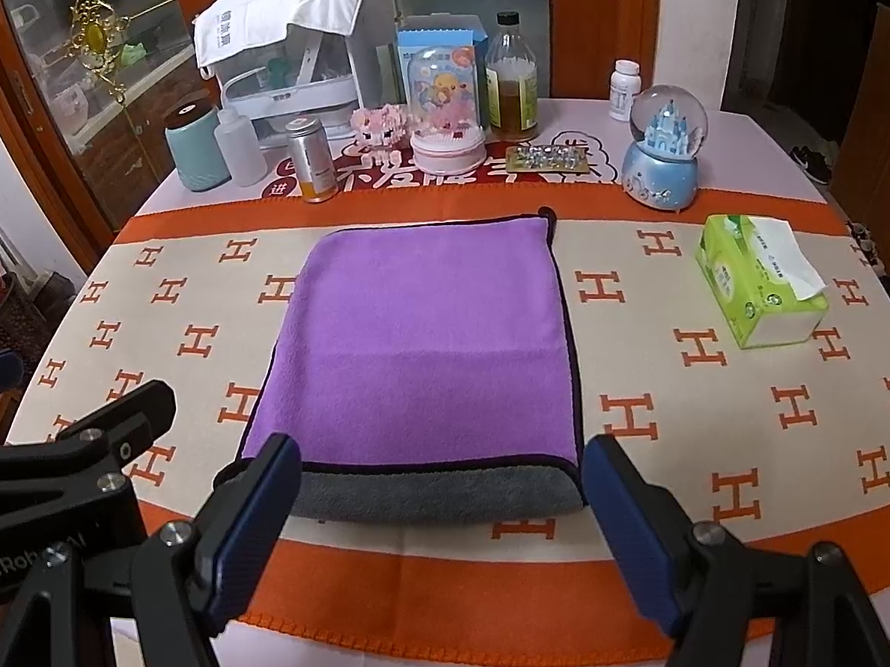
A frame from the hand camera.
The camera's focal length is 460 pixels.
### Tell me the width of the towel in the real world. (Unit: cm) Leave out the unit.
29.1

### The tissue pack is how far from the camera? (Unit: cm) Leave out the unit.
35.0

